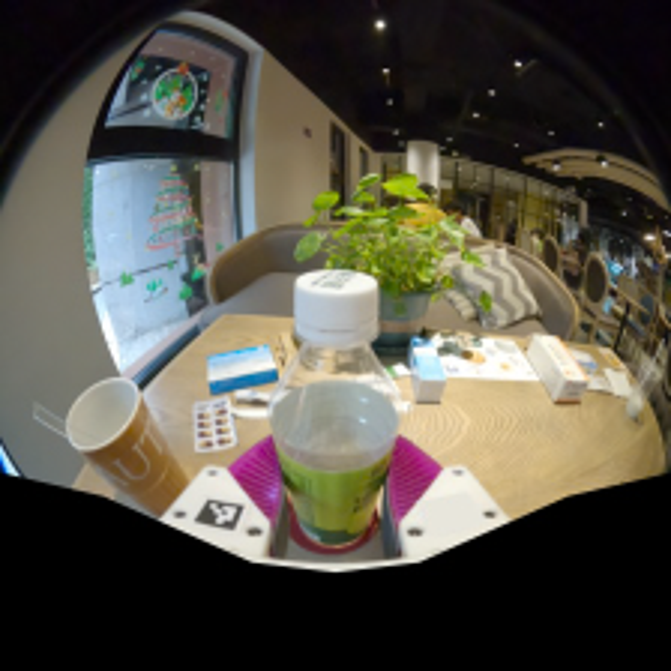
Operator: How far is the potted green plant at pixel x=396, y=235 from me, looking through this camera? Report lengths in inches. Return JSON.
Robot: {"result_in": 14.1}
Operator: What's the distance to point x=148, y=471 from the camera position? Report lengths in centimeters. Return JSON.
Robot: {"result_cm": 14.1}
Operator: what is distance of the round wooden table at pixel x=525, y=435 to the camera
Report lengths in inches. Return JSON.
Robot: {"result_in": 10.3}
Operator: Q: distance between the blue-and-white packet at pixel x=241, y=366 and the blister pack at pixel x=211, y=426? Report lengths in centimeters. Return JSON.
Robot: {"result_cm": 10.4}
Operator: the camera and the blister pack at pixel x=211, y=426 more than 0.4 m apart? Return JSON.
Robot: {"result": false}
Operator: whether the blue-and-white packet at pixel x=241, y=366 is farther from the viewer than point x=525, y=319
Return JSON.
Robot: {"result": false}
